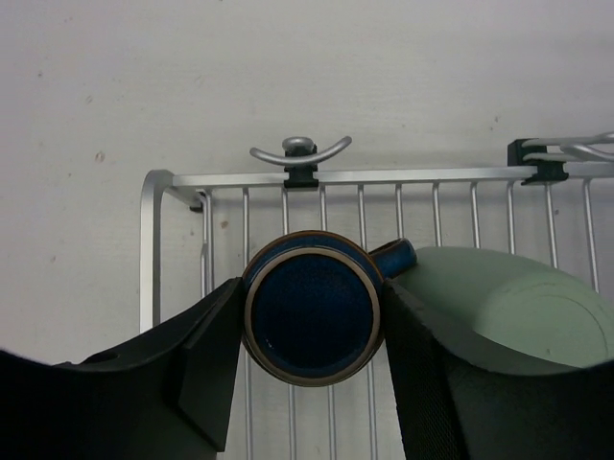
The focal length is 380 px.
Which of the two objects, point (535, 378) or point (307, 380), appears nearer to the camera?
point (535, 378)

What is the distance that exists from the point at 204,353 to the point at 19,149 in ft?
0.94

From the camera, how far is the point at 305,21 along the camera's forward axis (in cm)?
29.4

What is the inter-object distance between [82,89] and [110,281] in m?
0.15

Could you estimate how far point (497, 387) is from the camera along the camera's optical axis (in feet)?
0.17

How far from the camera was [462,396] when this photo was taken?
0.211 ft

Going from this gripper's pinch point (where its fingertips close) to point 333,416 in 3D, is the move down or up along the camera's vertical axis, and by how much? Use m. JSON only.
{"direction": "down", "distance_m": 0.109}

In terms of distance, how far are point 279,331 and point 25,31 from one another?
32.6 cm

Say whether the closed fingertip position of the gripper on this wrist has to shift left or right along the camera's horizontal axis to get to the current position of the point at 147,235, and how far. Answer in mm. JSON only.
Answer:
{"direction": "left", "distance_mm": 80}

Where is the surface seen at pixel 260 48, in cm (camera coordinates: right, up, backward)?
(-4.2, 14.6, -29.2)

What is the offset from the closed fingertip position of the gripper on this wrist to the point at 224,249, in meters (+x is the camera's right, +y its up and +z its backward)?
(-0.065, 0.008, -0.128)

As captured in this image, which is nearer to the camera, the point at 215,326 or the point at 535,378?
the point at 535,378

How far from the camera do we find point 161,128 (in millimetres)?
285

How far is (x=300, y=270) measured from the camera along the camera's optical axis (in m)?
0.14

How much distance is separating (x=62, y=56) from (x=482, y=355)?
35.4 cm

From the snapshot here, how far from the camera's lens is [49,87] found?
287 mm

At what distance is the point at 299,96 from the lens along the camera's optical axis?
28.9cm

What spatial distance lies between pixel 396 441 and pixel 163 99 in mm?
307

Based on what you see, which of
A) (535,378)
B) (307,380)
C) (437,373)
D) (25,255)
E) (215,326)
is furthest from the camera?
(25,255)

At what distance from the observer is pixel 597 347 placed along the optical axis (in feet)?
0.41

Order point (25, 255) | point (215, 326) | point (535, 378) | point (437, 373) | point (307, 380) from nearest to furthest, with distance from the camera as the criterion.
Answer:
point (535, 378)
point (437, 373)
point (215, 326)
point (307, 380)
point (25, 255)

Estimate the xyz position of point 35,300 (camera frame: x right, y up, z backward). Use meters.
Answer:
(-0.204, -0.047, -0.273)

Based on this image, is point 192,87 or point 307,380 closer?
point 307,380

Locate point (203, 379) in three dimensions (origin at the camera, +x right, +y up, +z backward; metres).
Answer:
(-0.028, -0.036, -0.094)

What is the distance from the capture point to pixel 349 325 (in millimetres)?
138

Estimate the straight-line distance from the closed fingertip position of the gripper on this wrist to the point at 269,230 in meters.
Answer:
0.14

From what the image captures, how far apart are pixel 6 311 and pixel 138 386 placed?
0.953 feet
